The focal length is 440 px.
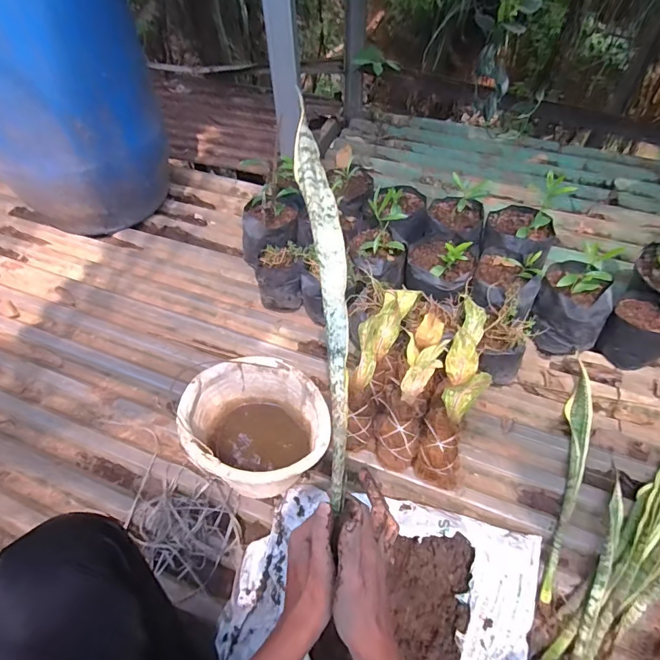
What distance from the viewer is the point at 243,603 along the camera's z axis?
0.685 metres

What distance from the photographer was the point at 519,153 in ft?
5.008

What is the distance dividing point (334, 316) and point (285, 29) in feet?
3.122

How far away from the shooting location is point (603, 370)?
3.180ft

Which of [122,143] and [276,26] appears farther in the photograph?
[122,143]

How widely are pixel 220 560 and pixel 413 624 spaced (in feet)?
1.080

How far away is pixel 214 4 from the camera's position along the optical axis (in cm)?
203.5

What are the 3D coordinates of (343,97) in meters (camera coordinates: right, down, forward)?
(0.052, -0.914, 1.721)

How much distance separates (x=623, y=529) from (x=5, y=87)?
1.525 metres

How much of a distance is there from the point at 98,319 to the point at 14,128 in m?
0.496

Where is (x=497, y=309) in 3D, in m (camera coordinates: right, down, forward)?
(0.355, -0.044, 0.928)

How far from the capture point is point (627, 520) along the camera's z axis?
2.460 feet

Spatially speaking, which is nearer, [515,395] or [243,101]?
[515,395]

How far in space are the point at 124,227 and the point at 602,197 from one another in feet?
4.808

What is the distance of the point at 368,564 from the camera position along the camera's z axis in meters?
0.427

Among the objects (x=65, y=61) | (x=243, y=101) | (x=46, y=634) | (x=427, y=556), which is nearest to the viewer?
(x=46, y=634)

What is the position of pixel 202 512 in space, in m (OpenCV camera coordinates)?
(-0.229, 0.328, 0.787)

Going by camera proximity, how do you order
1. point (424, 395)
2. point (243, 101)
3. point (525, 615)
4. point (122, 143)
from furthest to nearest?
point (243, 101) > point (122, 143) > point (424, 395) > point (525, 615)

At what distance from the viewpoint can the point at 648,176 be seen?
1404 mm

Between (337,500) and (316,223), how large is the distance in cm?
28.9

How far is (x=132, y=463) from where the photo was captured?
2.888 feet

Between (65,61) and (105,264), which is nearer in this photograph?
(65,61)

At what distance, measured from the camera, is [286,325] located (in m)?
1.066
